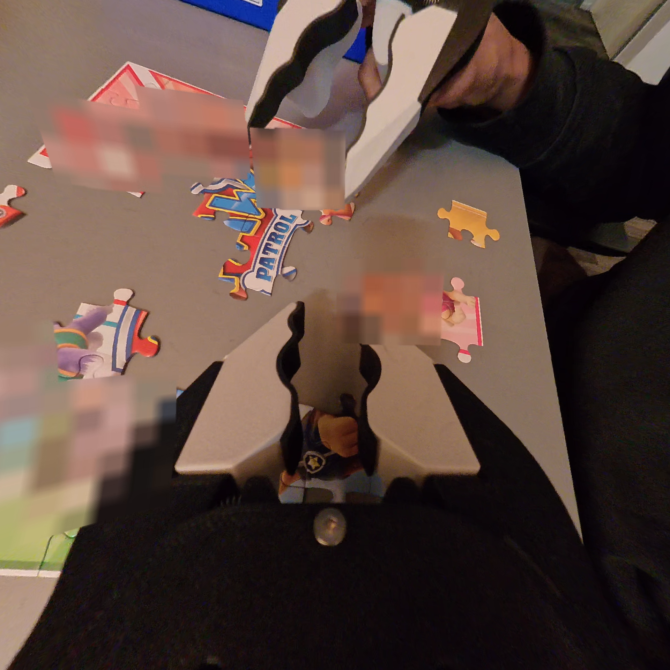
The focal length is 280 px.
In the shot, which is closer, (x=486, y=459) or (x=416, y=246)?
(x=486, y=459)

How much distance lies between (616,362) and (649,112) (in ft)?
0.756

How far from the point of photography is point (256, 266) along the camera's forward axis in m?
0.178

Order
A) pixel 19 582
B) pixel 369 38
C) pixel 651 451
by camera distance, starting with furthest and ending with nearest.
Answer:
pixel 369 38 → pixel 651 451 → pixel 19 582

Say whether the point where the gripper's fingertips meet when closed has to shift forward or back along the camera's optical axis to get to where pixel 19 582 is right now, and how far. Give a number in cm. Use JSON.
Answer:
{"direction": "back", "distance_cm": 4.3}

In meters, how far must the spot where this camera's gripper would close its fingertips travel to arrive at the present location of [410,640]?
0.128

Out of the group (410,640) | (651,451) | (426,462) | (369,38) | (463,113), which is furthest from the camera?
(463,113)

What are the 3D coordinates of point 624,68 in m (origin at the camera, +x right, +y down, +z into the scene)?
(0.253, -0.233, 0.246)

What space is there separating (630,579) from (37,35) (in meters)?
0.535

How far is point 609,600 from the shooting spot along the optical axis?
0.548ft

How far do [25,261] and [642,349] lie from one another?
36.5 centimetres

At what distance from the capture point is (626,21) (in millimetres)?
2036

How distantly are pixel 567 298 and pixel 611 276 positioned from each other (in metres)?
0.035

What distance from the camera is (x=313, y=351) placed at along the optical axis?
6.54 inches

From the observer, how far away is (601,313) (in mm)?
205

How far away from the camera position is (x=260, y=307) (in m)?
0.169

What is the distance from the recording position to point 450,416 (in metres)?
0.076

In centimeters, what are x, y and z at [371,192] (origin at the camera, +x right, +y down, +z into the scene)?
(2.8, -11.2, 22.0)

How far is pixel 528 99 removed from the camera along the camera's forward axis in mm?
229

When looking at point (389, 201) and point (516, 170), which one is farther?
point (516, 170)

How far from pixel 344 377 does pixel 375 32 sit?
204mm

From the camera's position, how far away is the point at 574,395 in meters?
0.198

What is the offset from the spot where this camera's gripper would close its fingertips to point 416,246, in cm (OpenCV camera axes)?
(6.1, -5.2, 5.7)

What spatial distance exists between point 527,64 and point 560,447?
0.948 ft

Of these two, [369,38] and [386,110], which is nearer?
[386,110]

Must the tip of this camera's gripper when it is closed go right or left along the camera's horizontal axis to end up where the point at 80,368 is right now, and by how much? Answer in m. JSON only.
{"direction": "left", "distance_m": 0.126}

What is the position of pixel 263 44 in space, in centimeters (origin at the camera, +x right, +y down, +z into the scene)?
(-6.5, -26.5, 25.7)
